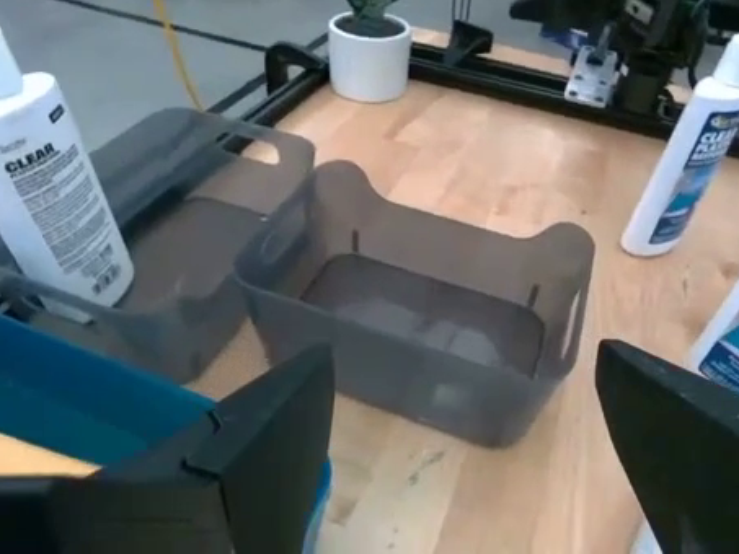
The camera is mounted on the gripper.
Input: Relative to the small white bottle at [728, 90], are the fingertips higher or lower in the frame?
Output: Lower.
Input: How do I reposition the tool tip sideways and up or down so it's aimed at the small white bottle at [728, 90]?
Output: 206 mm right, 47 mm up.
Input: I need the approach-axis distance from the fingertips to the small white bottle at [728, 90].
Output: 283 mm.
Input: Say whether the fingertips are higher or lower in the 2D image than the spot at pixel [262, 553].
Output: Higher.
